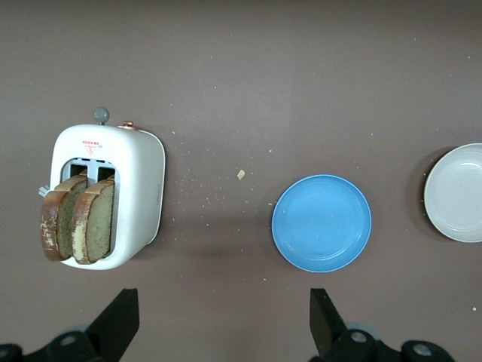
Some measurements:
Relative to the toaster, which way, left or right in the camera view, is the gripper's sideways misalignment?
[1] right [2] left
1
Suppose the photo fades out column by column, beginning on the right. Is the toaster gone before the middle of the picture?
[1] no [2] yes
1
